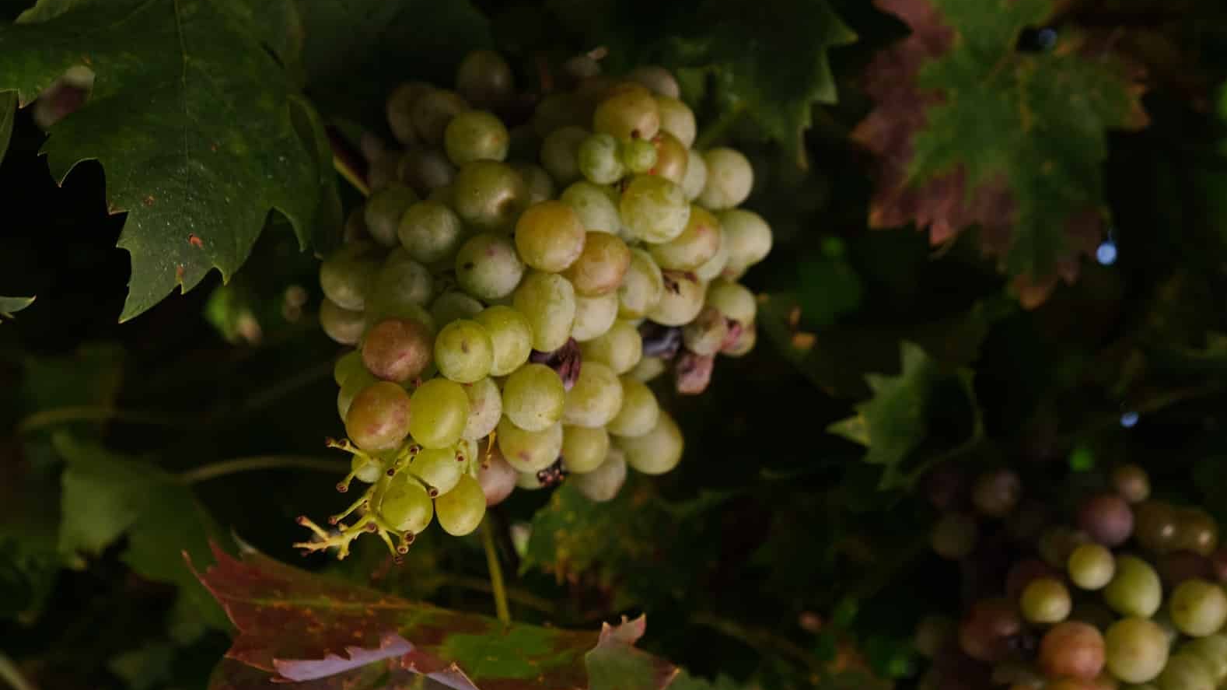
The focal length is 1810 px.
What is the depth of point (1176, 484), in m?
0.697
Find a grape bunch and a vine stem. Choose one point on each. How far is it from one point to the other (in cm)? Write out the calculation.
Grape bunch: at (531, 295), depth ≈ 53.7 cm
Vine stem: at (259, 465), depth ≈ 74.3 cm
Offset across the image ≈ 14.4 cm
Depth offset = 74.3 - 53.7 = 20.6 cm
Straight-line distance = sqrt(offset across the image^2 + depth offset^2) = sqrt(14.4^2 + 20.6^2) = 25.1 cm
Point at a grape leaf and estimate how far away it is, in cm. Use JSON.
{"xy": [913, 416], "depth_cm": 65.9}
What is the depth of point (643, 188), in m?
0.555
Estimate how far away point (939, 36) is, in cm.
67.3
